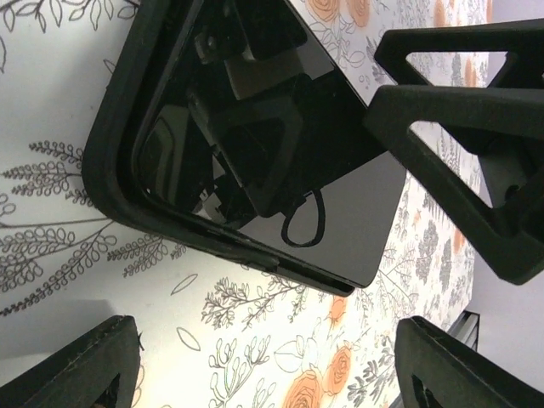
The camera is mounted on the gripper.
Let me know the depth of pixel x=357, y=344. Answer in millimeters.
Roughly 227mm from the viewpoint.

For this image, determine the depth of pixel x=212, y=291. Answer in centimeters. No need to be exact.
The camera is 12cm from pixel x=212, y=291.

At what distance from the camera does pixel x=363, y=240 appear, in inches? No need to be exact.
Looks like 8in.

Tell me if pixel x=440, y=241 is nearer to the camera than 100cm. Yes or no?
Yes.

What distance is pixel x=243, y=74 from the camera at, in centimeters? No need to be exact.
11cm or so.

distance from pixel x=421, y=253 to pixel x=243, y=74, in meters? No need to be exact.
The distance is about 0.28m.

